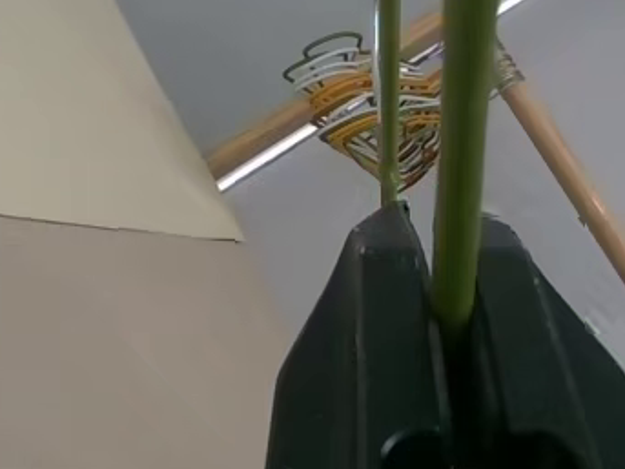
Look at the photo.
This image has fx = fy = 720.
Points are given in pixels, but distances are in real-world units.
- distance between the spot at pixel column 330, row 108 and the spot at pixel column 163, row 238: 7.1 inches
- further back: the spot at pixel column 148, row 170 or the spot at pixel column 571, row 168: the spot at pixel column 571, row 168
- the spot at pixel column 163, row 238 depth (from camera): 20.5 inches
